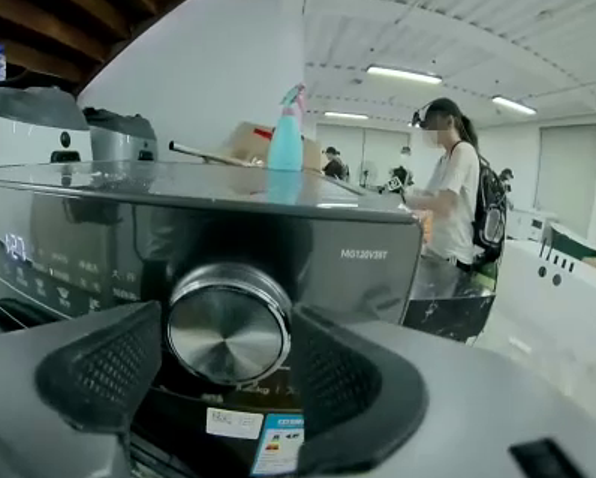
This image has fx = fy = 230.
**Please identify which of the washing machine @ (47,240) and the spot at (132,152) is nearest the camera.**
washing machine @ (47,240)

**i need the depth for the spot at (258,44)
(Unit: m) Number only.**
1.241

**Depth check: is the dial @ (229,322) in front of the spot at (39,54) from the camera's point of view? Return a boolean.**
true

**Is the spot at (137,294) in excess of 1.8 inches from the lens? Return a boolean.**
true

